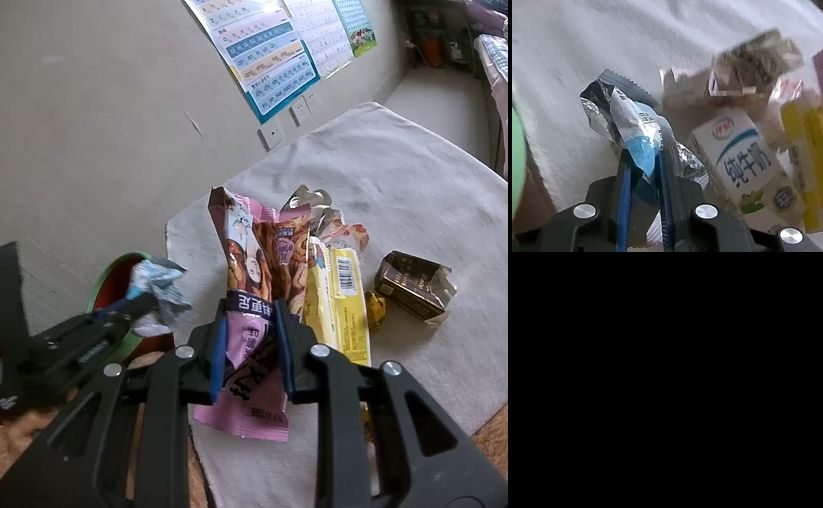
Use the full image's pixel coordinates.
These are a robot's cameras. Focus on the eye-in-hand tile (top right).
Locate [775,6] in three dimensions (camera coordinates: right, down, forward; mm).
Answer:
(185, -195, 407)

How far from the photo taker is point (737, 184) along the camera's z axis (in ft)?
0.654

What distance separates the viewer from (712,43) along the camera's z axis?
1.070 feet

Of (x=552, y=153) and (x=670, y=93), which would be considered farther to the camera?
(x=670, y=93)

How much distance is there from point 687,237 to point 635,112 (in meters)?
0.061

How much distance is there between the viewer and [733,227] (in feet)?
0.236

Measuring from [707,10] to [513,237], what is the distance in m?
0.366

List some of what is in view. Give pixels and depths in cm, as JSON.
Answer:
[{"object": "milk carton", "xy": [743, 165], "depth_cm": 20.5}]

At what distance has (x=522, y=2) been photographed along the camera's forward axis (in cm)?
46.5

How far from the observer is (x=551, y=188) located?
0.205m

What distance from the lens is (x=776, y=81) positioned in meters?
0.259

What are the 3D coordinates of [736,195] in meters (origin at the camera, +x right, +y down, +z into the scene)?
(0.052, 0.052, 0.197)

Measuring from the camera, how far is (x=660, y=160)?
10.6 centimetres

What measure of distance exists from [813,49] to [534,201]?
0.411 metres

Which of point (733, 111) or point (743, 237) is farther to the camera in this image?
point (733, 111)

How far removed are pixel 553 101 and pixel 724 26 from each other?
0.786ft

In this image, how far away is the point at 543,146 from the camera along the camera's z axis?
0.221 metres
